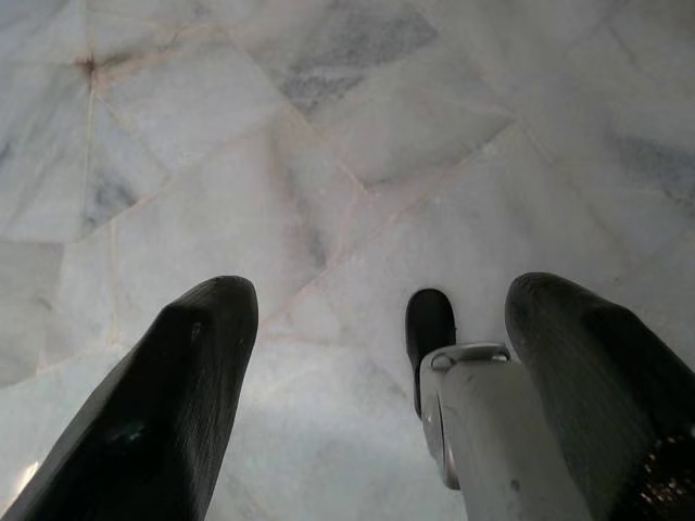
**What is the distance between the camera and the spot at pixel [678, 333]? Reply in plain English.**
I'd estimate 24.2 inches.

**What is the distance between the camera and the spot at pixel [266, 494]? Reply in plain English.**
I'd estimate 26.1 inches.

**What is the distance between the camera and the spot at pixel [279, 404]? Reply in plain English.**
I'd estimate 26.3 inches.

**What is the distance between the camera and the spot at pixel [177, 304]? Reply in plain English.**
I'd estimate 3.0 inches.

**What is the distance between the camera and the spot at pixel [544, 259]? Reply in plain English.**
I'd estimate 25.3 inches.

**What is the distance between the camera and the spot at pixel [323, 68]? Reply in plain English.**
I'd estimate 27.9 inches.

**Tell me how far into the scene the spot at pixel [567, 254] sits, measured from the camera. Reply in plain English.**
Somewhere near 25.2 inches.

